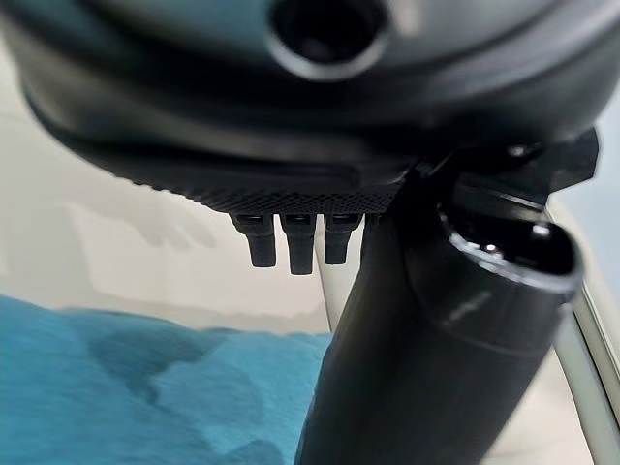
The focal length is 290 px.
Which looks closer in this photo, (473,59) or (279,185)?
(473,59)

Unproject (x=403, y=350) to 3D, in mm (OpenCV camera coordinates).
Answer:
(17, 22, 62)

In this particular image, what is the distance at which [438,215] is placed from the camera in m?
0.059

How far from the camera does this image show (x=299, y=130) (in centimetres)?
5.0

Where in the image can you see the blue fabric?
[117,387]

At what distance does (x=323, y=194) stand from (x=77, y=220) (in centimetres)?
23.8

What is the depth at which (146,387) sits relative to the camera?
0.448 feet

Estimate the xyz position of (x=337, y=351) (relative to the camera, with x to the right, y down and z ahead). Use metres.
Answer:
(0.004, 0.030, 0.082)

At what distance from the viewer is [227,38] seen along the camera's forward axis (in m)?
0.039

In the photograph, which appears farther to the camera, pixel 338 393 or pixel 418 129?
pixel 338 393

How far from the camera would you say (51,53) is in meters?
0.044

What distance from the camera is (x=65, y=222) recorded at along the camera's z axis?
214 millimetres

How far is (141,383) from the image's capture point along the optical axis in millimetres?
136

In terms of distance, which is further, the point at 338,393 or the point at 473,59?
the point at 338,393

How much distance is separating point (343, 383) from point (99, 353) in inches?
4.81

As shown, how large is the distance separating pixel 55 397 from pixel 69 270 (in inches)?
5.00

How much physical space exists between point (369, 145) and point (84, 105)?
0.164ft

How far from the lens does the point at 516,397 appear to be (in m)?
0.063
